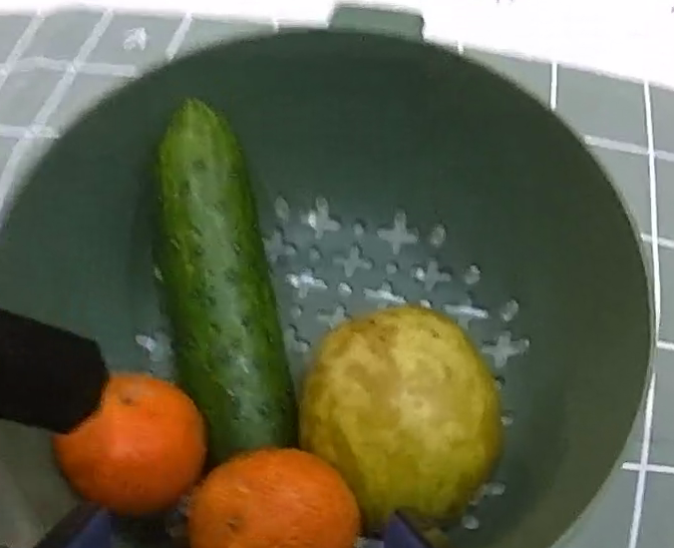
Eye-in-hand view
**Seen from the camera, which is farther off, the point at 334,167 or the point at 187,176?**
the point at 334,167

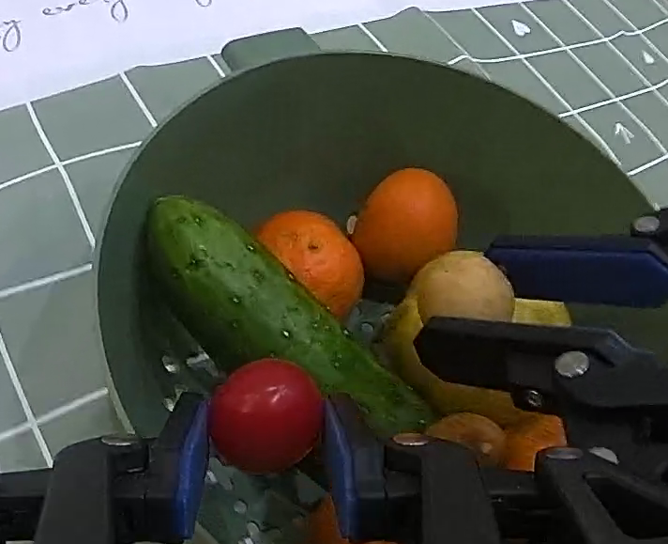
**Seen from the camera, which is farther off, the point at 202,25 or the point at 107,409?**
the point at 202,25

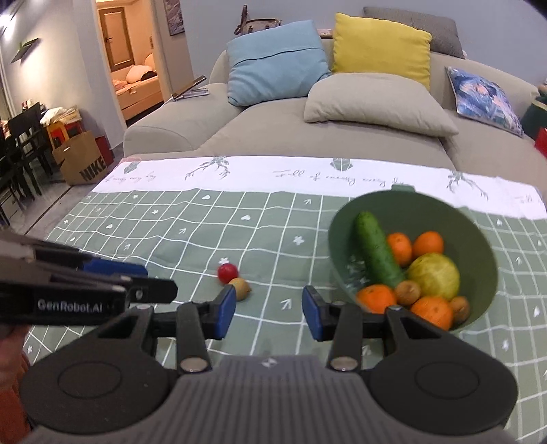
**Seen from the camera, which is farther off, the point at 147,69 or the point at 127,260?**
the point at 147,69

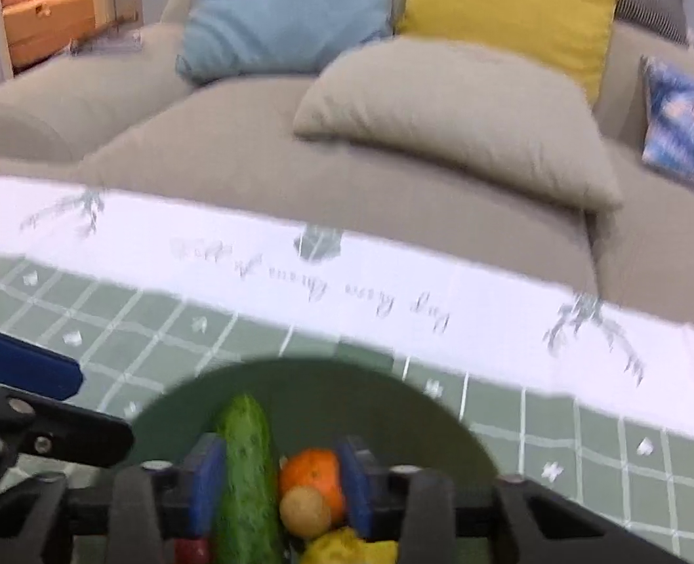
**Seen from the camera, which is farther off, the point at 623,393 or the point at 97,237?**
the point at 97,237

